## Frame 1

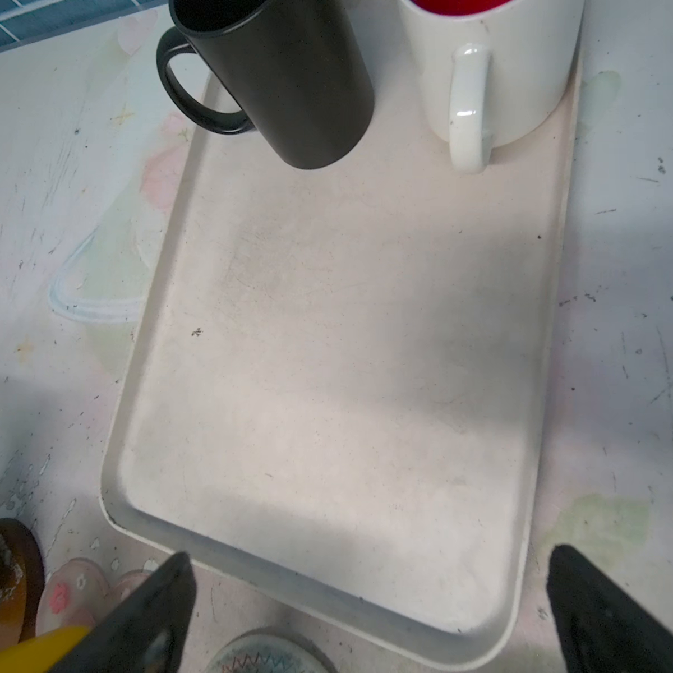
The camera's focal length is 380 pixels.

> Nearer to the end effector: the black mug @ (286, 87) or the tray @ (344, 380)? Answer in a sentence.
The closer one is the tray.
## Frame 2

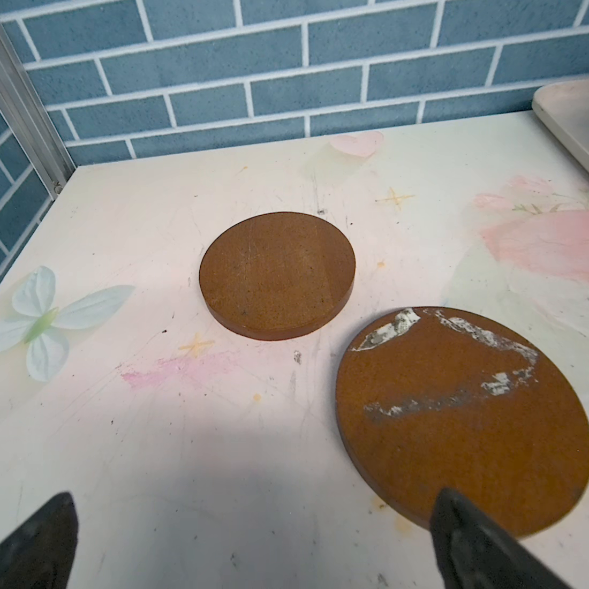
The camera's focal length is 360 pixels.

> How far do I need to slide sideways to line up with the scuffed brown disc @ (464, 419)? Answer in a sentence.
It's 4.0 inches right.
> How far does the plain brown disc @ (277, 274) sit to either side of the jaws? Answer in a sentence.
My estimate is 0.8 inches right.
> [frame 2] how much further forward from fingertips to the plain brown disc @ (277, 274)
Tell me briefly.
6.7 inches more.
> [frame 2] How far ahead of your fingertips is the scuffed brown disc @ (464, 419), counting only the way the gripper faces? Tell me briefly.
2.6 inches or so.
